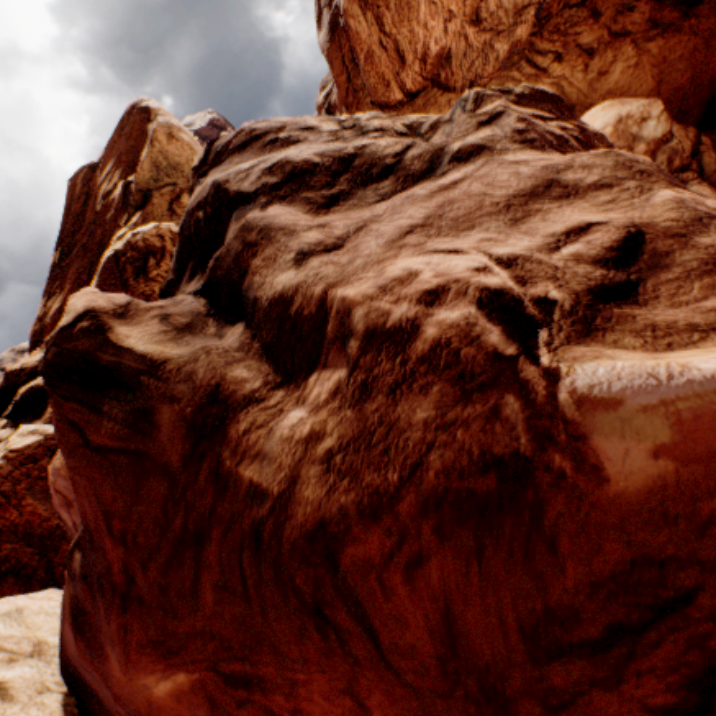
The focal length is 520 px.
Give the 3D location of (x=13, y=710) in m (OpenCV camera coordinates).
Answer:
(-6.62, 6.76, 10.53)

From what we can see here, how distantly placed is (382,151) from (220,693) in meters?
10.5

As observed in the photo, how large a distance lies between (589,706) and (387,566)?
2.11 m

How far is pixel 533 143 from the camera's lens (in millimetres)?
10609

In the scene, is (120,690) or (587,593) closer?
(587,593)

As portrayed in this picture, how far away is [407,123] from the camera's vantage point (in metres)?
13.4

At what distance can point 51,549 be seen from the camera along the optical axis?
1738cm

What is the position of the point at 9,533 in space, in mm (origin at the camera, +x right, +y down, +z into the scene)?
(-10950, 5458, 16930)

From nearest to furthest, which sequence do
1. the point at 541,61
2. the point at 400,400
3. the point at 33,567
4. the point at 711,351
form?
the point at 711,351 → the point at 400,400 → the point at 33,567 → the point at 541,61

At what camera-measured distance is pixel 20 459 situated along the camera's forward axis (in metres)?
17.3

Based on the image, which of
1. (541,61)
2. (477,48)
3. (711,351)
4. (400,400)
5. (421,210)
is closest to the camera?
(711,351)

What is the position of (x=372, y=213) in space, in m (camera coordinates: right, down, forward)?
(0.28, -2.63, 9.38)

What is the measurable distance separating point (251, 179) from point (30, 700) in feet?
37.7

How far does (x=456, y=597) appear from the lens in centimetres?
525

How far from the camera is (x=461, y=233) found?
23.4ft

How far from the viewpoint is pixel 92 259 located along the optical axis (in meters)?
26.7

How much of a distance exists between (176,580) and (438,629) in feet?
14.6

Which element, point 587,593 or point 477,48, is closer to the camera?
point 587,593

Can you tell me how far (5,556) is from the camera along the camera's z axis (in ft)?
55.8

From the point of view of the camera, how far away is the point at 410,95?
29575mm

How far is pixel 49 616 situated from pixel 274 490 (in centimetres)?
1090

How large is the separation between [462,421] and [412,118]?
36.3 ft
